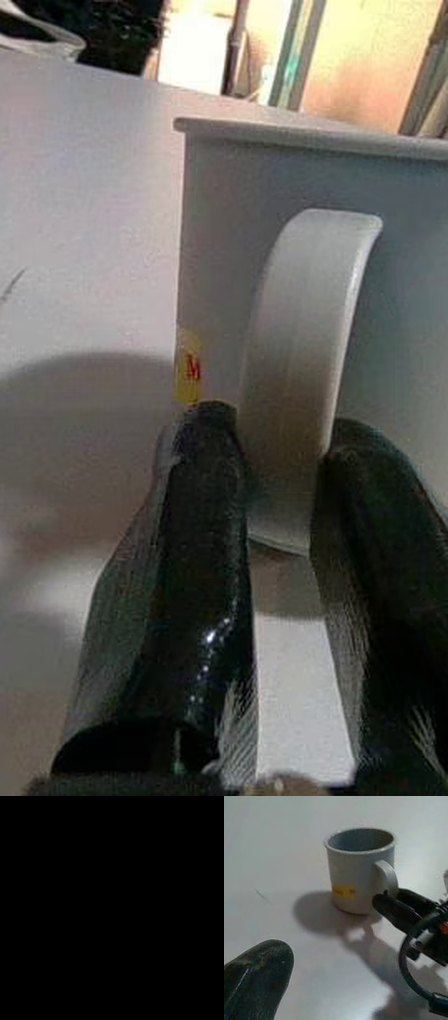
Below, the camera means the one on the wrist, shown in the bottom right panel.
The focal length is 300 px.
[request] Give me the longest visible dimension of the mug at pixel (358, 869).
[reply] 103 millimeters
